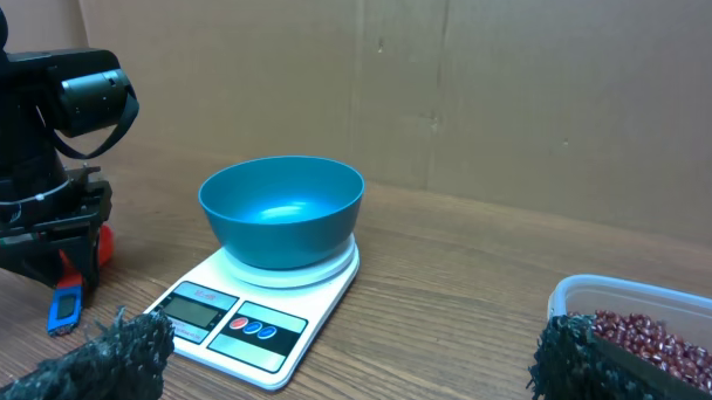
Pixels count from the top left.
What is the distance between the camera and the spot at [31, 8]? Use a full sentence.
Looking through the camera, the spot at [31, 8] is about 79.2 cm away.

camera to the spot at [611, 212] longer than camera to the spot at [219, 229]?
yes

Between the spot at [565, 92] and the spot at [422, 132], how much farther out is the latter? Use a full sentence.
The spot at [422, 132] is more remote from the camera than the spot at [565, 92] by 10.2 cm.

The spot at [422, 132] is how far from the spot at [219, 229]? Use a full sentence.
The real-world distance between the spot at [219, 229] and the spot at [422, 132] is approximately 38.4 cm.

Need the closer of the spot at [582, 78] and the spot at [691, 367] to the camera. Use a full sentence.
Between the spot at [582, 78] and the spot at [691, 367], the one more in the foreground is the spot at [691, 367].

